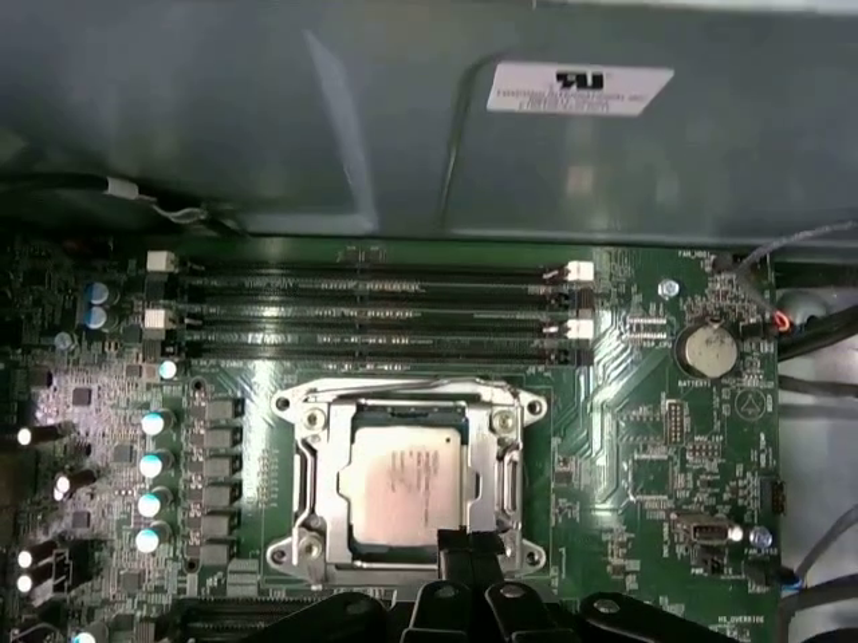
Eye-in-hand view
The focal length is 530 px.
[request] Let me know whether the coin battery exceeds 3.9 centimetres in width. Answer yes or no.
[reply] No
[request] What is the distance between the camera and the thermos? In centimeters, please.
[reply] I can't see the thermos here.
